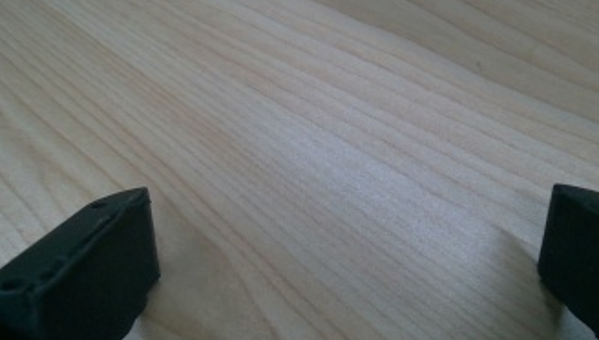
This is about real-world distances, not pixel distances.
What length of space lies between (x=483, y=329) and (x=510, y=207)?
0.108ft

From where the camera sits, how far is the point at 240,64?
0.126m

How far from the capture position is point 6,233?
0.336 feet

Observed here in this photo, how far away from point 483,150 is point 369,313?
5.6 cm

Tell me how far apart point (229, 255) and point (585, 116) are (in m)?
0.110

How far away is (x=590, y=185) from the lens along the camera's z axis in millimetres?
104

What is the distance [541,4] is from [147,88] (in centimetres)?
13.6

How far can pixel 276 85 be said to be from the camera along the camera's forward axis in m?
0.122

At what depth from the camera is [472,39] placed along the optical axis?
0.129 meters

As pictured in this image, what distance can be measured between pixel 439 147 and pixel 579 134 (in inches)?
1.65

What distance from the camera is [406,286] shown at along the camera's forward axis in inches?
3.70

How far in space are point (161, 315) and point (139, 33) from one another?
9.1 cm

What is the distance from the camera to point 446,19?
0.438ft

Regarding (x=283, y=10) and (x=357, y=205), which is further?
(x=283, y=10)

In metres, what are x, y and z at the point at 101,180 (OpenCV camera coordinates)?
(-0.053, 0.003, 0.108)

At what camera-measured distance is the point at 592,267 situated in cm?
6.9

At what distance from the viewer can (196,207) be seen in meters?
0.104

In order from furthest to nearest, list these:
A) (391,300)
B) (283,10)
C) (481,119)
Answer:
(283,10), (481,119), (391,300)

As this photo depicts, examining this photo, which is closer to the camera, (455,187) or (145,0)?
(455,187)

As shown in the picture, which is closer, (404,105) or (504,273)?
(504,273)

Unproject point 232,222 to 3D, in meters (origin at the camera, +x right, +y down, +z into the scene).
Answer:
(-0.017, 0.013, 0.102)

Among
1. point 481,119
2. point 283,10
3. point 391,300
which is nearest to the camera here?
point 391,300

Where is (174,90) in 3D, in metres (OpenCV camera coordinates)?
(-0.038, -0.024, 0.121)
